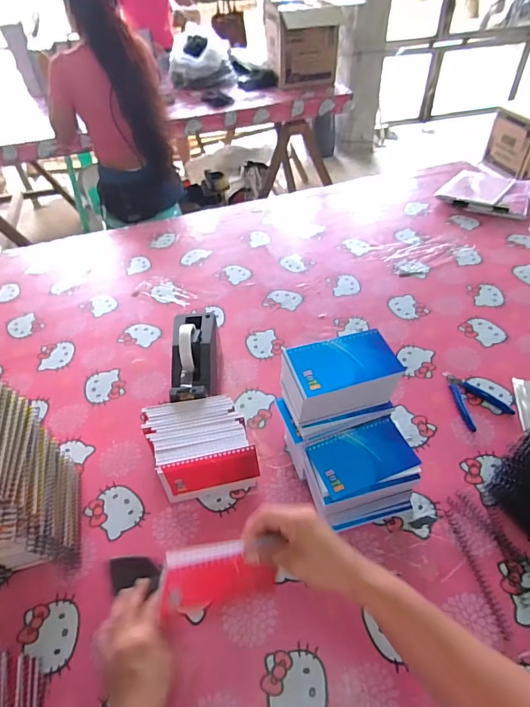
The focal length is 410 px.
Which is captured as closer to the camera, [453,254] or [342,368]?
[342,368]

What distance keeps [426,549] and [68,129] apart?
180.0 centimetres

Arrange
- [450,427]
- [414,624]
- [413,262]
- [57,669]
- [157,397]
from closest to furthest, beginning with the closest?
1. [414,624]
2. [57,669]
3. [450,427]
4. [157,397]
5. [413,262]

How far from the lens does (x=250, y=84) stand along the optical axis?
2.120 m

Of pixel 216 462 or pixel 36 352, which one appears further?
pixel 36 352

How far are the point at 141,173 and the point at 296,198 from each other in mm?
647

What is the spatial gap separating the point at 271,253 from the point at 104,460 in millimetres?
649

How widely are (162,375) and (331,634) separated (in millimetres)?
503

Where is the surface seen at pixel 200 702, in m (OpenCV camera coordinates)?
(-0.073, 0.392, 0.439)

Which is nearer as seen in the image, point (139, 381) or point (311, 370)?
point (311, 370)

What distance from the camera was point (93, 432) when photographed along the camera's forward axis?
69.7 centimetres

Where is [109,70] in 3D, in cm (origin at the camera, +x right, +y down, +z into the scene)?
(-51.6, -93.7, 140.7)

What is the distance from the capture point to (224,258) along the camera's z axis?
3.451 ft

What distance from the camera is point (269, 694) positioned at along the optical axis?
1.447 feet

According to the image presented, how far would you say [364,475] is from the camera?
1.721 ft

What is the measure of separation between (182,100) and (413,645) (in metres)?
2.455

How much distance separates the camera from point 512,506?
558 millimetres

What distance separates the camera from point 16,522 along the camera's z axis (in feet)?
1.379

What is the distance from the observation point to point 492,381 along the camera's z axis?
0.737 metres

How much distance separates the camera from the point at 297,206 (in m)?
1.332

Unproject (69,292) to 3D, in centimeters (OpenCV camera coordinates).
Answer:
(-46.8, -14.5, 98.3)

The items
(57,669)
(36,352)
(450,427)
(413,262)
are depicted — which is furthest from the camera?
(413,262)

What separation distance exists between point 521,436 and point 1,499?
69.0 centimetres
